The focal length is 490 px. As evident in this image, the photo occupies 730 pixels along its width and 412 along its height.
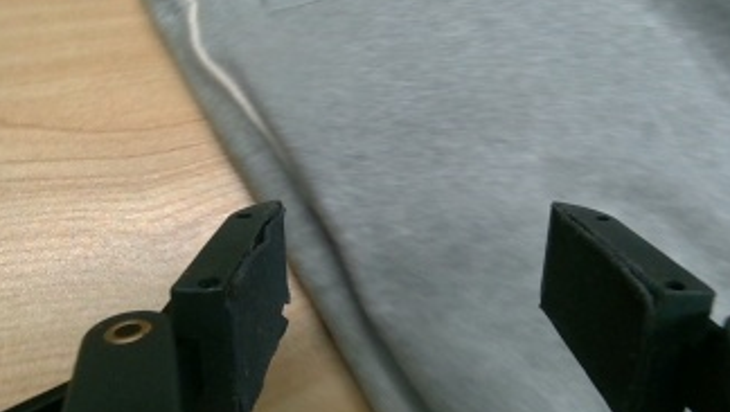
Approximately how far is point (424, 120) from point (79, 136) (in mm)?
101

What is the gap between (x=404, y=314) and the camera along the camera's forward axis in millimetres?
113

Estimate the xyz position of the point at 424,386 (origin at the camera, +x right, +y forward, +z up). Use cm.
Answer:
(1.3, 10.4, -3.9)

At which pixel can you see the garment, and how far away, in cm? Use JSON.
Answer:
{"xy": [521, 109], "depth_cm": 16.7}

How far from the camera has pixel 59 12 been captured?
14.8 centimetres

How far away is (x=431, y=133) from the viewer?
157 mm

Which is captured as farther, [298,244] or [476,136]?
[476,136]

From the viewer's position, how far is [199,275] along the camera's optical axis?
0.069m

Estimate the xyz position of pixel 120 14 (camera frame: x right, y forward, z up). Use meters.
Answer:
(-0.076, 0.152, 0.059)

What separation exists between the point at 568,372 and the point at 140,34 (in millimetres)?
154

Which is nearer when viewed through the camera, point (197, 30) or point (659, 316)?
point (659, 316)

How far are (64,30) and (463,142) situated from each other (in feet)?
0.412

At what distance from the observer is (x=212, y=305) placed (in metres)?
0.066

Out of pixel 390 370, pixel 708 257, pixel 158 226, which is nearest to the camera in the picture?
pixel 390 370

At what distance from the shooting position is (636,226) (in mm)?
153

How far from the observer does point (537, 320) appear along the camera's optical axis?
0.396 feet

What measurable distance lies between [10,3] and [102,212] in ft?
0.246

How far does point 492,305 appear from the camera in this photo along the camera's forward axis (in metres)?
0.120
